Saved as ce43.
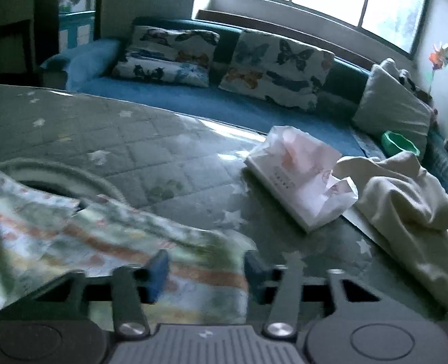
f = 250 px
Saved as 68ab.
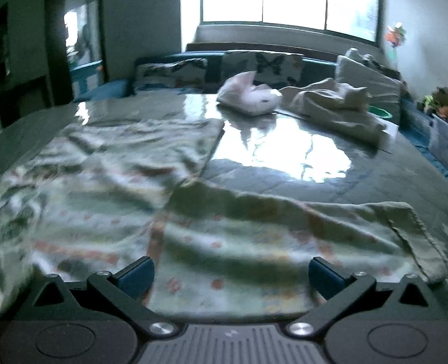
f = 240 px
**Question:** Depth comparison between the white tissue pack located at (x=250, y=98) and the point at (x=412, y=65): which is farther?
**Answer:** the point at (x=412, y=65)

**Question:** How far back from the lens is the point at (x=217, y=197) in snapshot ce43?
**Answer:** 266 mm

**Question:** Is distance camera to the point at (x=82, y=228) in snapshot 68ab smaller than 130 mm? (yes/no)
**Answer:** no

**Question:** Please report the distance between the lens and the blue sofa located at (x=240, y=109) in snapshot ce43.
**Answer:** 1268 mm

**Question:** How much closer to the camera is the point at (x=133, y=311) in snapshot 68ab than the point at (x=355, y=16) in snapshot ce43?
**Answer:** 1760 mm

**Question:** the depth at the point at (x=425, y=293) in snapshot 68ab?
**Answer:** 55 mm

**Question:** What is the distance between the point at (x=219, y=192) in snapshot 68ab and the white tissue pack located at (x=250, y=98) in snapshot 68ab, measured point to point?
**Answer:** 269 mm

